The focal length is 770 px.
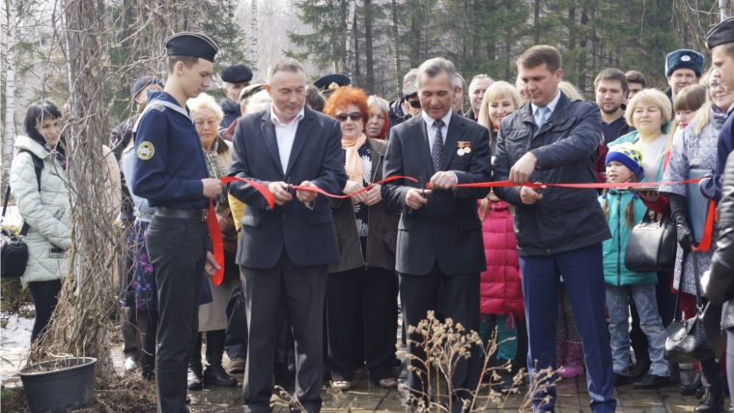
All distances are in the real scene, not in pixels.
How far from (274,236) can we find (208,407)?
152cm

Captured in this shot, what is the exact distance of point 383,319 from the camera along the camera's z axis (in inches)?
242

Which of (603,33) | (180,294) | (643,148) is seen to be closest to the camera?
(180,294)

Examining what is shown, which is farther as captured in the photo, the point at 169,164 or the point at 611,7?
the point at 611,7

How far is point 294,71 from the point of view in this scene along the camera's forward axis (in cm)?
486

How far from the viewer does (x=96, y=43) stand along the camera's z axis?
5109 mm

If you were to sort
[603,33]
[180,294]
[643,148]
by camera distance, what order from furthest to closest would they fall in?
[603,33] > [643,148] > [180,294]

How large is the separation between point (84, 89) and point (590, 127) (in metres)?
3.28

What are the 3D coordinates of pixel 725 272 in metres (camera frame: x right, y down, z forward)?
(1.36, 0.25, 2.93)

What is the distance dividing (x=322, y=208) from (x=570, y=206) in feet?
5.03

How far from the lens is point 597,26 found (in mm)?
23359

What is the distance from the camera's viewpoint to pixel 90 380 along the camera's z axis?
491cm

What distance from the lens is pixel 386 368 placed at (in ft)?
20.1

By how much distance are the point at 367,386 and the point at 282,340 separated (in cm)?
76

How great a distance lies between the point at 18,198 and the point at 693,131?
194 inches

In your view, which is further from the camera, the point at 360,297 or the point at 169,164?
the point at 360,297

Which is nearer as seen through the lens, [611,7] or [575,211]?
[575,211]

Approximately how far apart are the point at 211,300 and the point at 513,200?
2270 millimetres

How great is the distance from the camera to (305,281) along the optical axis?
190 inches

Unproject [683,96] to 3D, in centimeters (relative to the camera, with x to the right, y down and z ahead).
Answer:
(231, -81, 563)

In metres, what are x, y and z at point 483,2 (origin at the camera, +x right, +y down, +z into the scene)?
(3.75, -6.57, 24.83)

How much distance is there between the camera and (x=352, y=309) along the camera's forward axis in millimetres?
6242

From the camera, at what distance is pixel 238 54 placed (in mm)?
22125
